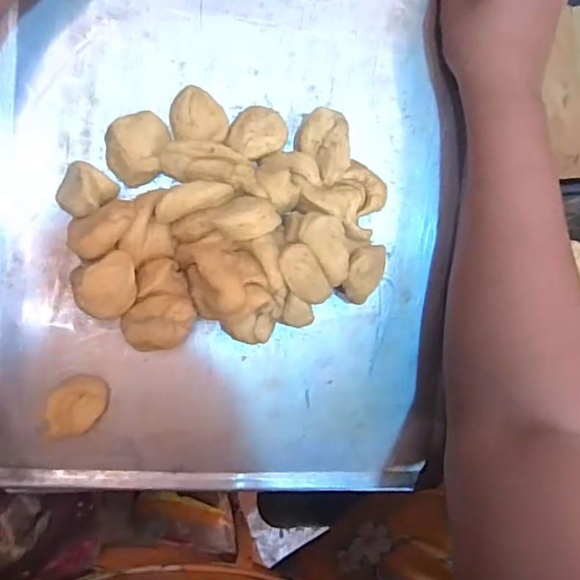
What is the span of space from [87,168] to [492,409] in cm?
27.6

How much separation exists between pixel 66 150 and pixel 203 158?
0.087 metres

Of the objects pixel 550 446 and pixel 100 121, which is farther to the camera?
pixel 100 121

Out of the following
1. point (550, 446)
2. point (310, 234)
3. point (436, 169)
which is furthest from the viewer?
point (436, 169)

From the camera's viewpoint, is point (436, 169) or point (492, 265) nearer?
point (492, 265)

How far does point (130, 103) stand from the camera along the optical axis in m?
0.348

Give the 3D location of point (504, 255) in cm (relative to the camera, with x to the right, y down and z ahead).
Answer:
(13.0, -2.1, 33.0)

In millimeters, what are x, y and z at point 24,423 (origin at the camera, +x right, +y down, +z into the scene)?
(-172, 86, 353)

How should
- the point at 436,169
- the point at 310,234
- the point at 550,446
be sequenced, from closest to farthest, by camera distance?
the point at 550,446 < the point at 310,234 < the point at 436,169

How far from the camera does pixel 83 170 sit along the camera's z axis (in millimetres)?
320

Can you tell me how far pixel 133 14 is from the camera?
340mm

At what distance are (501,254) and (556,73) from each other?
2.079 ft

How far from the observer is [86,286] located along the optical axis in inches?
12.50

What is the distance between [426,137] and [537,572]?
10.89 inches

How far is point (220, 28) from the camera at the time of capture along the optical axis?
0.356 meters

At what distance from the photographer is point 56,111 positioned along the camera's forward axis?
0.337 m

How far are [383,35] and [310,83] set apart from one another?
0.060m

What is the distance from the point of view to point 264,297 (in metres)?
0.333

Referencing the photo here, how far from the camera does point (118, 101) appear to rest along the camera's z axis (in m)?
0.347

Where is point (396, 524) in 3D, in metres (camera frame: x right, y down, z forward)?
(0.081, 0.177, 0.411)

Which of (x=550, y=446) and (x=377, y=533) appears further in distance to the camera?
(x=377, y=533)

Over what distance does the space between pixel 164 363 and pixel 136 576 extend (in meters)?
0.134

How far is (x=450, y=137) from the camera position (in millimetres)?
392
